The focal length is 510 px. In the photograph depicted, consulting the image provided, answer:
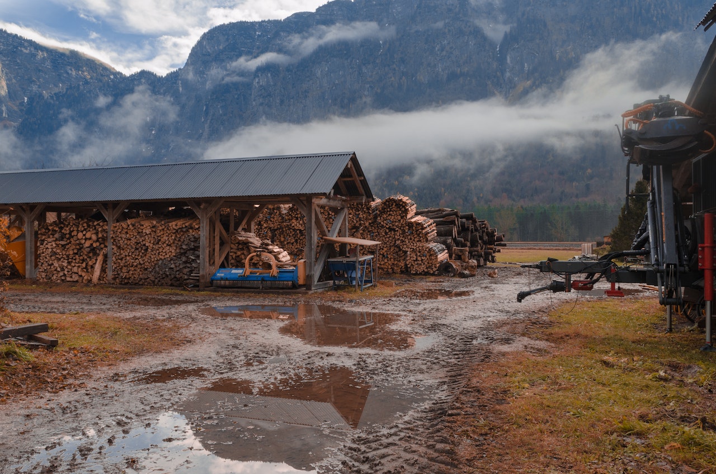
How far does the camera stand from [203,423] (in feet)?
16.0

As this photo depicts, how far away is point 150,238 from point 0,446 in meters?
14.7

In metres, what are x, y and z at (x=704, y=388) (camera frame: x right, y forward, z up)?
(3.70, 5.40, -1.62)

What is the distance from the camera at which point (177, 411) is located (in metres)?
5.20

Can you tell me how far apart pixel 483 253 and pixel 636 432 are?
24.3m

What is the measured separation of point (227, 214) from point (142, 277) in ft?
13.0

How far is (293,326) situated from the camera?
33.3 feet

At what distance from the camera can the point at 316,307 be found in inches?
511

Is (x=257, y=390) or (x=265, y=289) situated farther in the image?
(x=265, y=289)

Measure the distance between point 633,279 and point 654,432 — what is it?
4037 mm

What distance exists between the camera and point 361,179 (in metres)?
18.7

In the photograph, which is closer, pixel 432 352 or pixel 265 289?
pixel 432 352

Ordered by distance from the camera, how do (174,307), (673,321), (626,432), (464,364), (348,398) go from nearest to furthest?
(626,432), (348,398), (464,364), (673,321), (174,307)

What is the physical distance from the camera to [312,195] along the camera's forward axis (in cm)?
1595

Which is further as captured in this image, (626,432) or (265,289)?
(265,289)

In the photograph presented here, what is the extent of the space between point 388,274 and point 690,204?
1335 centimetres

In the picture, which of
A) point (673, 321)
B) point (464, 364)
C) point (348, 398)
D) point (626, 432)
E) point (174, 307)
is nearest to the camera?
point (626, 432)

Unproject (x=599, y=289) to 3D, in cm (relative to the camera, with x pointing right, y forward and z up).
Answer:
(791, 1653, -171)

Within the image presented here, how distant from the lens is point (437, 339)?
347 inches

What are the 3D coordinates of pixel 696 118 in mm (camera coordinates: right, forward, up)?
(5098, 7609, 1789)

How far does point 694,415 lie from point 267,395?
14.0ft

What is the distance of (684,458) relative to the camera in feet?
12.6

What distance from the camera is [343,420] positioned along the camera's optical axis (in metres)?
4.97
